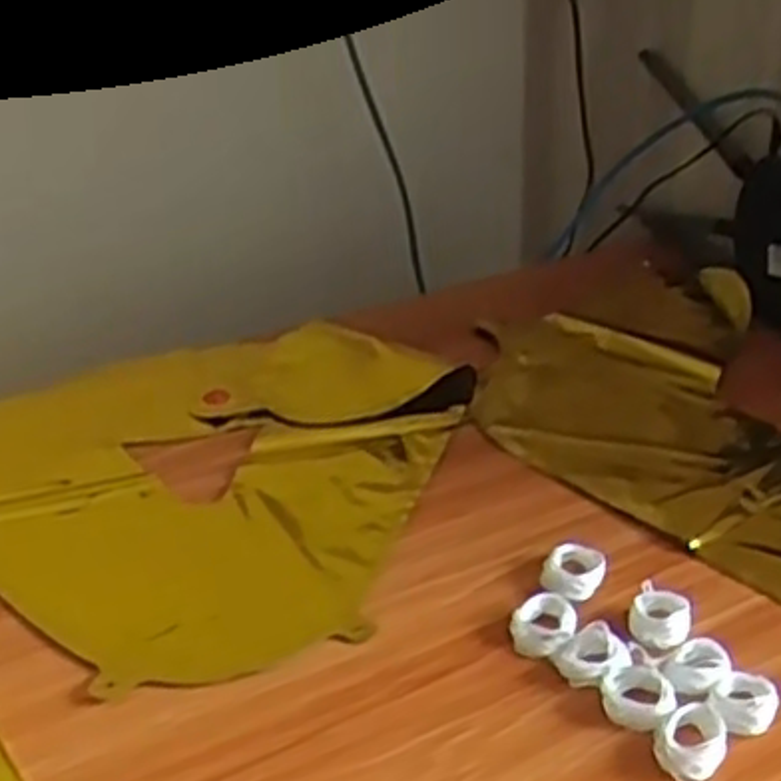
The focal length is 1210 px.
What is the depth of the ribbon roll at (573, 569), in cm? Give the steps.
Edge pixels: (545, 558), (602, 583)
True size ≈ 3.0 cm
Size in the image = √((602 - 545)² + (583 - 558)²) = 62 px
Depth = focal length · true size / size in the image = 1210 · 3.0 / 62 = 58.5 cm
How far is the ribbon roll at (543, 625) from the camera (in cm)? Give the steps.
Edge pixels: (508, 625), (577, 625)
True size ≈ 3.1 cm
Size in the image = 577 - 508 = 69 px
Depth = focal length · true size / size in the image = 1210 · 3.1 / 69 = 54.4 cm
